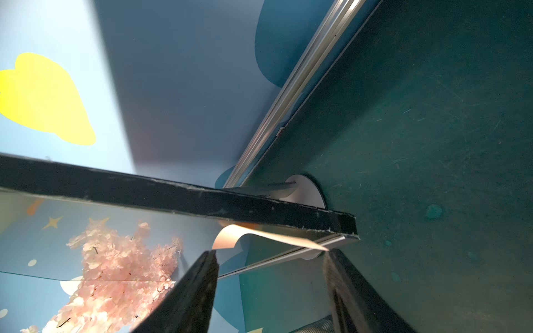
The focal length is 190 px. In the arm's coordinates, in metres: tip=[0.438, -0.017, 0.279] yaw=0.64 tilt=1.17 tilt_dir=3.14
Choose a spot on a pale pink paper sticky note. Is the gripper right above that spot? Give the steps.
Pale pink paper sticky note: at (234, 231)
Where the gripper would land: (472, 219)
Gap right in the picture ≈ -0.034 m
Gap up in the picture ≈ 0.009 m (measured in the arm's xy plane; from this camera angle, the point appears below the landing spot)
Picture right, in the arm's axes = (cos(yaw), sin(yaw)) = (cos(0.64), sin(0.64)) = (0.802, 0.597)
Picture up, in the arm's axes = (-sin(yaw), cos(yaw)) = (-0.597, 0.802)
Move = gap right × picture right + gap up × picture up = -0.034 × (0.802, 0.597) + 0.009 × (-0.597, 0.802) = (-0.033, -0.013) m
New position = tip + move = (0.438, -0.017) + (-0.033, -0.013) = (0.405, -0.030) m
Length of the move = √((-0.033)² + (-0.013)²) = 0.035 m
Lined up (within 0.02 m)? 0.035 ≥ 0.02, so no
